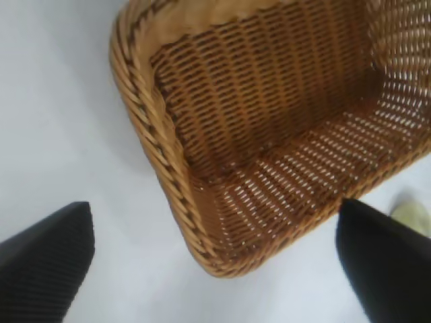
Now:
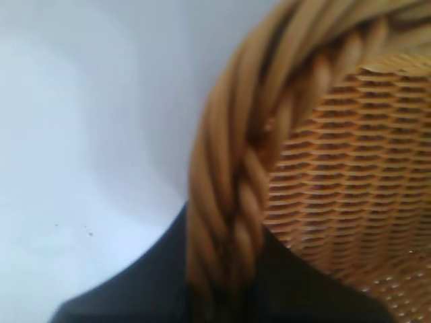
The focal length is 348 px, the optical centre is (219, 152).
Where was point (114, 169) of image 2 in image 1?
[91, 104]
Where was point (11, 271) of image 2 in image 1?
[39, 191]
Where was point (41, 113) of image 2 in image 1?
[36, 72]
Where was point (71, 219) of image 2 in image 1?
[71, 145]
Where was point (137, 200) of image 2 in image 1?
[112, 124]
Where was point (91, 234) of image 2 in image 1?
[87, 154]
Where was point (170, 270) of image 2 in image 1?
on the gripper
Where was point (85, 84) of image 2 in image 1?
[59, 48]
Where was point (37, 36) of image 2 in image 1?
[23, 21]
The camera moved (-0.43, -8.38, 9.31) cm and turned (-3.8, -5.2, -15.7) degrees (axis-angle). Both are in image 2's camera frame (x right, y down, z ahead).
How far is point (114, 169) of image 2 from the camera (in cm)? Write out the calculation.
Same point in image 1: (91, 104)
Lens distortion: small
Without the rotation = (91, 104) rotated by (3.8, 5.2, 15.7) degrees = (144, 54)
Parallax in y = 54 - 169 = -115 px
Pixels from centre = 54 - 152 = -98 px
Depth = (focal length * move down - pixels from centre * move ahead) / parallax = (348 * (-8.38) - (-98) * 9.31) / (-115) = (-2916.24 - (-912.38)) / (-115) = -2003.86 / (-115) = 17.4 cm
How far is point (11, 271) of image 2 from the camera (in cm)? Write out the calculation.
Same point in image 1: (39, 191)
Lens distortion: small
Without the rotation = (39, 191) rotated by (3.8, 5.2, 15.7) degrees = (77, 123)
Parallax in y = 123 - 271 = -148 px
Pixels from centre = 123 - 152 = -29 px
Depth = (focal length * move down - pixels from centre * move ahead) / parallax = (348 * (-8.38) - (-29) * 9.31) / (-148) = (-2916.24 - (-269.99)) / (-148) = -2646.25 / (-148) = 17.9 cm
